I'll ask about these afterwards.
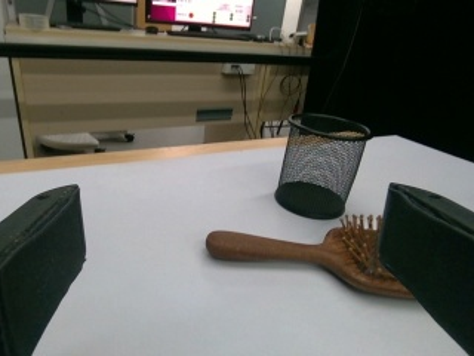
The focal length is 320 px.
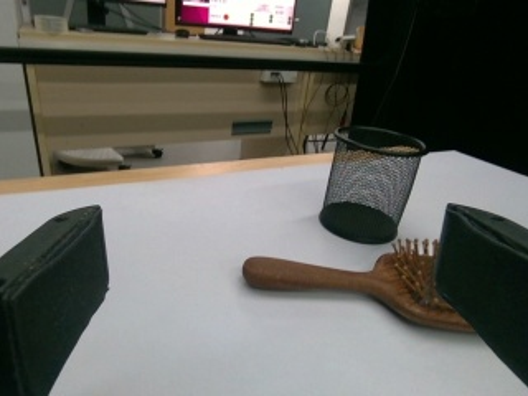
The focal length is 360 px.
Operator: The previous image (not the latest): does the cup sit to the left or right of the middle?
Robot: right
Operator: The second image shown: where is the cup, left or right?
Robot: right
